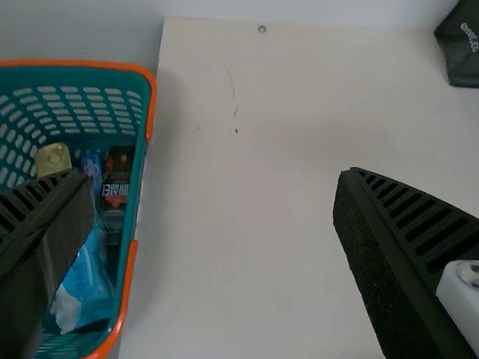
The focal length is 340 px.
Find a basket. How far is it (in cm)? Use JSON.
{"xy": [126, 239], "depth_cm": 35.5}
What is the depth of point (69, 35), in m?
0.609
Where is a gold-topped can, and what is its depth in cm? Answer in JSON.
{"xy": [53, 159], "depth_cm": 55.3}
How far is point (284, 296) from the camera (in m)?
0.403
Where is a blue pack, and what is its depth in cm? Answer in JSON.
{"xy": [87, 278], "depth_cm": 46.7}
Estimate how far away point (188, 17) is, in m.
0.580
